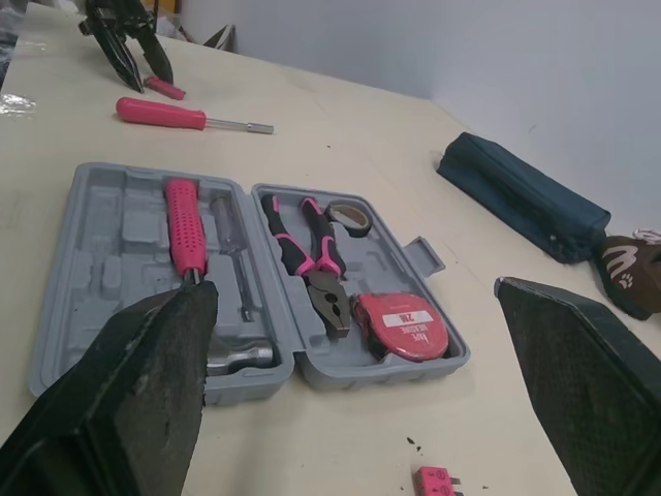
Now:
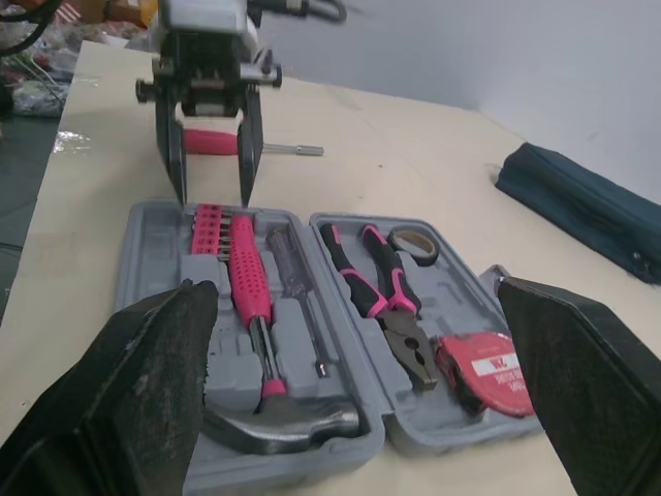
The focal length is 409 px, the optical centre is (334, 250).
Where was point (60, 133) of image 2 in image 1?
[3, 96]
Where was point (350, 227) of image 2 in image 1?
[291, 199]
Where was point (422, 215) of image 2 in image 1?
[361, 192]
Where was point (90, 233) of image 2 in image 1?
[34, 190]
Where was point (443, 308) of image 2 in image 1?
[367, 272]
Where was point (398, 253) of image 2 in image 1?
[332, 224]
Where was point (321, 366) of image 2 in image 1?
[246, 312]
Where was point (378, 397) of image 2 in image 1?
[293, 338]
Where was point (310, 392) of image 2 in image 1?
[232, 331]
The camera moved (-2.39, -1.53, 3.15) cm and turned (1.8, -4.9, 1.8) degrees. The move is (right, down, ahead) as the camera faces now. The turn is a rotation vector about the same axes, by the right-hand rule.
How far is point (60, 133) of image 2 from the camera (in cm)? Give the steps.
Match in image 1: (3, 96)
Lens distortion: small
Without the rotation = (3, 96) rotated by (-1.8, 4.9, -1.8) degrees = (56, 129)
Parallax in x = 56 - 60 = -4 px, too small to triangulate
Depth by eye ≈ 37.7 cm
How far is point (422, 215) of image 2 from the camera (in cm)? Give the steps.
Match in image 1: (361, 192)
Lens distortion: small
Without the rotation = (361, 192) rotated by (-1.8, 4.9, -1.8) degrees = (395, 203)
Parallax in x = 395 - 422 = -27 px
Pixels from centre = 395 - 334 = 61 px
Depth = (focal length × move right - pixels from centre × move ahead) / parallax = (409 × (-2.39) - 61 × 3.15) / (-27) = (-977.51 - 192.15) / (-27) = -1169.66 / (-27) = 43.3 cm
